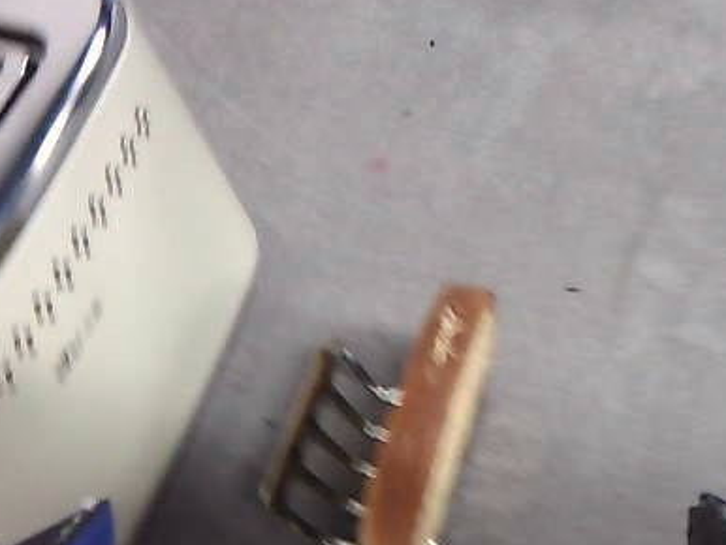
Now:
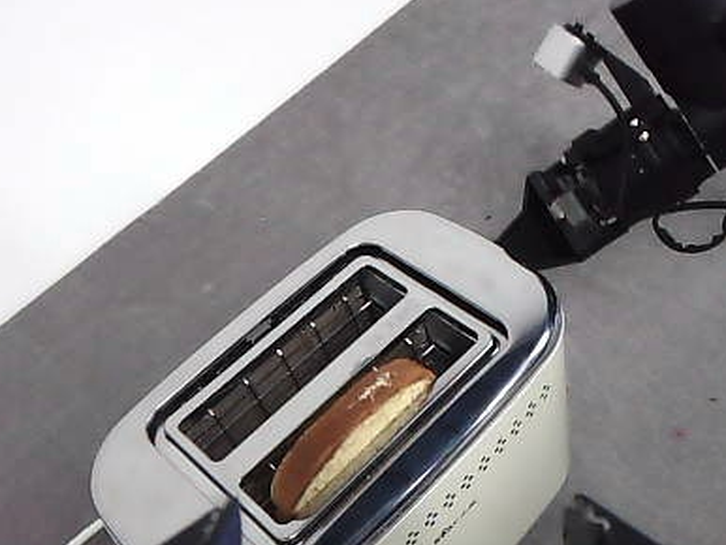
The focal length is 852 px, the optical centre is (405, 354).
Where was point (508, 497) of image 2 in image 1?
[163, 289]
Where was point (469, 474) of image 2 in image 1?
[60, 266]
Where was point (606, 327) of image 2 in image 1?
[265, 73]
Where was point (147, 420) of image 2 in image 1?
out of view
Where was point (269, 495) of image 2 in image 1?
out of view
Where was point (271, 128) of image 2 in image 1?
out of view
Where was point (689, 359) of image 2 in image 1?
[368, 78]
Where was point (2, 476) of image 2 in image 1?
out of view
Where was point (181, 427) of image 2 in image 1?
out of view
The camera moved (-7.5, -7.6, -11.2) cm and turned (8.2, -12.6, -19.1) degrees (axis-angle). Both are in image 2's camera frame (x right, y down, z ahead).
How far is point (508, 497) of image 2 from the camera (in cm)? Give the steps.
Match in image 1: (163, 289)
Lens distortion: small
Corrected for the turn = (163, 289) rotated by (-8.2, 12.6, 19.1) degrees = (367, 367)
Parallax in x = 367 - 508 = -141 px
Pixels from centre = 367 - 405 = -38 px
Depth = (focal length * move right - pixels from centre * move ahead) / parallax = (852 * (-7.5) - (-38) * (-11.2)) / (-141) = (-6390 - 425.6) / (-141) = -6815.6 / (-141) = 48.3 cm
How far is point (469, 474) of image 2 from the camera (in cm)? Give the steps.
Match in image 1: (60, 266)
Lens distortion: small
Corrected for the turn = (60, 266) rotated by (-8.2, 12.6, 19.1) degrees = (287, 317)
Parallax in x = 287 - 469 = -182 px
Pixels from centre = 287 - 405 = -118 px
Depth = (focal length * move right - pixels from centre * move ahead) / parallax = (852 * (-7.5) - (-118) * (-11.2)) / (-182) = (-6390 - 1321.6) / (-182) = -7711.6 / (-182) = 42.4 cm
